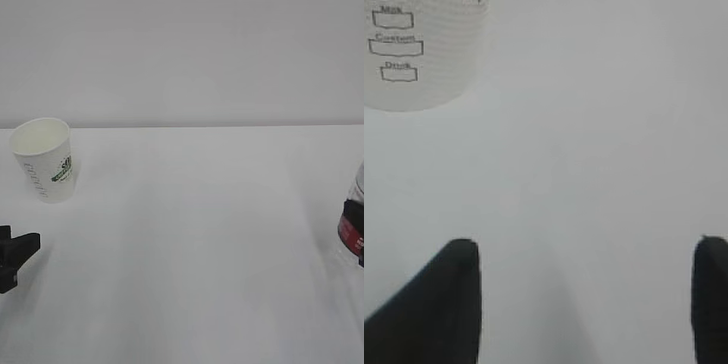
For this image, determine the depth of point [381, 336]. Use cm.

8.5

For this image, determine the depth of point [650, 24]. Use cm.

27.8

For this image, determine the depth of point [658, 281]. Use cm.

19.1

For this image, determine the depth of point [711, 19]. Use cm.

28.6

